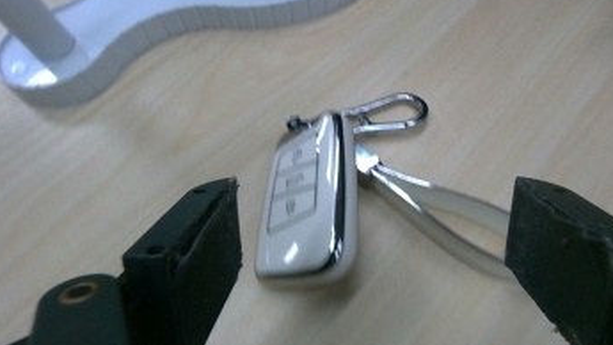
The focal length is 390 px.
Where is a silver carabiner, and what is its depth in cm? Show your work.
Pixel: (407, 98)
Edges: (360, 123), (424, 104)
Size in pixels = √((424 - 360)² + (123 - 104)²) = 67 px
Real size ≈ 3.3 cm
Distance = focal length · real size / size in pixels = 390 · 3.3 / 67 = 19.2 cm
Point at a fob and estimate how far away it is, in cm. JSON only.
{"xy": [308, 226], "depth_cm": 13.6}
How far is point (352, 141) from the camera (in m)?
0.151
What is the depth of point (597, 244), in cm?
6.6
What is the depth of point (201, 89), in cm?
19.8
